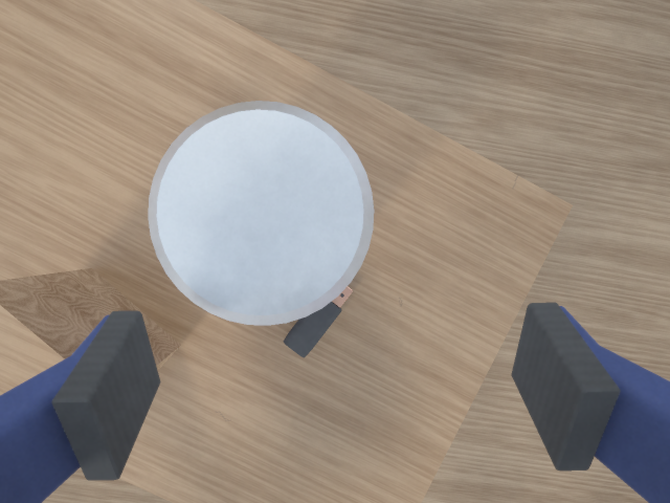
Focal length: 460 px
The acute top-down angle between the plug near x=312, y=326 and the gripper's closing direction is 51°.
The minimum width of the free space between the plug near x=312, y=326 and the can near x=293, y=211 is 0.005 meters.
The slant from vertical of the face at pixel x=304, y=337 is 90°.
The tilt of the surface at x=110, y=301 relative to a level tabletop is 90°.
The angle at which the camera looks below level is 86°.
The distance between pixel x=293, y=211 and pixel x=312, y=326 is 0.116 meters.
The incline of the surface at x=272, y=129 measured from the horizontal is 0°.
